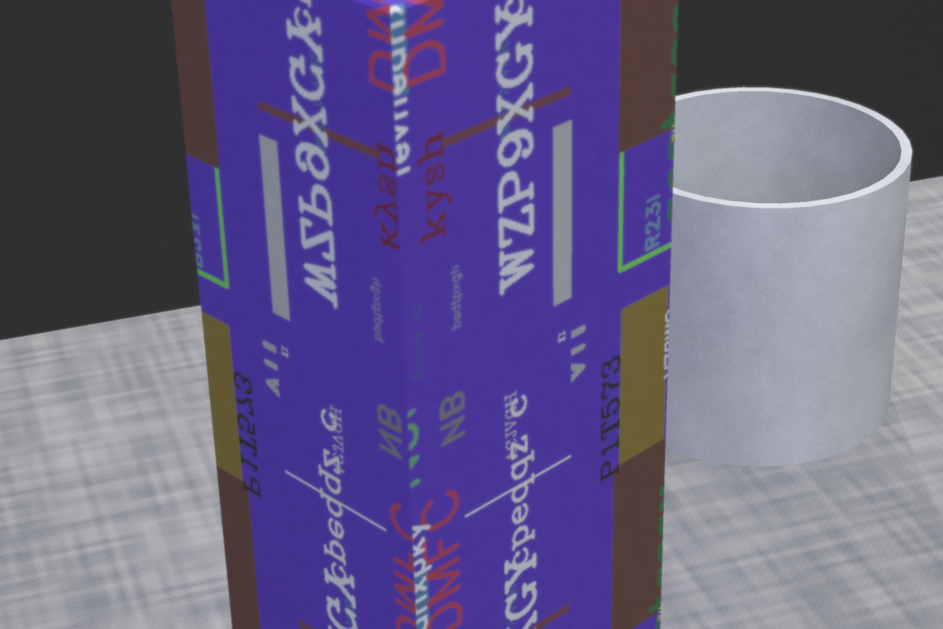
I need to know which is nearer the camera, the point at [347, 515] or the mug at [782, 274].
Looks like the point at [347, 515].
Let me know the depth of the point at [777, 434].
It's about 594 mm away.
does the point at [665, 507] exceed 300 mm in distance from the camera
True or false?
true
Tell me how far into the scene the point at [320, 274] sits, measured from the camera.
Around 395 mm.
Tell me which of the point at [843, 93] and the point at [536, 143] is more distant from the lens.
That's the point at [843, 93].
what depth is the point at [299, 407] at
That's 417 mm.
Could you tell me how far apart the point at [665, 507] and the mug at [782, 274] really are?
Just about 75 mm.
